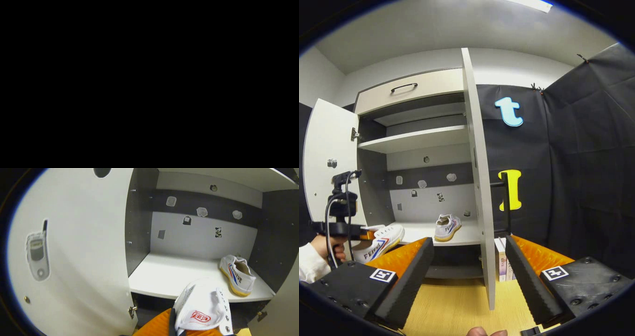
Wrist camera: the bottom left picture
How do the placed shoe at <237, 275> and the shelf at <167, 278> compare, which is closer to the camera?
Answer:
placed shoe
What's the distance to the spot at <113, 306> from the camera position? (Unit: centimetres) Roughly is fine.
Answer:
21
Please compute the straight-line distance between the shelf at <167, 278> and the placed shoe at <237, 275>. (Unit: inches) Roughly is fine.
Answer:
8
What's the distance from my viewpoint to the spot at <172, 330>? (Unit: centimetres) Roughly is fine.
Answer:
8
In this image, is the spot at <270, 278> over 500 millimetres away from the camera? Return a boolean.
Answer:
false
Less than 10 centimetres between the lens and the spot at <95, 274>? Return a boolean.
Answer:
false
